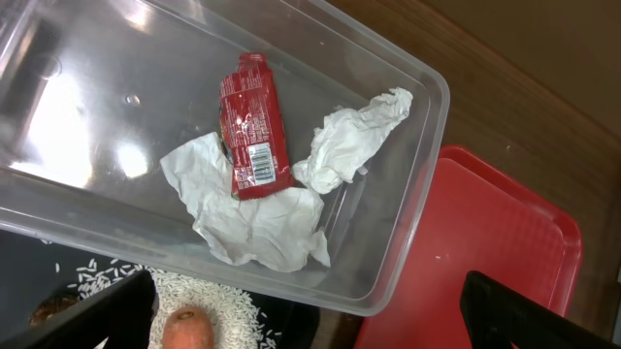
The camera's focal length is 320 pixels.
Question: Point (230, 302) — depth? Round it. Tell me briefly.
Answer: Somewhere near 28 cm.

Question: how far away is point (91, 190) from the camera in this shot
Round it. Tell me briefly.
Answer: About 24 cm from the camera.

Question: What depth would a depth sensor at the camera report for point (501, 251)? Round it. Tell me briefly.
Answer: About 40 cm from the camera.

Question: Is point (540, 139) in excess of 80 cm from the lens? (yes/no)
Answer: no

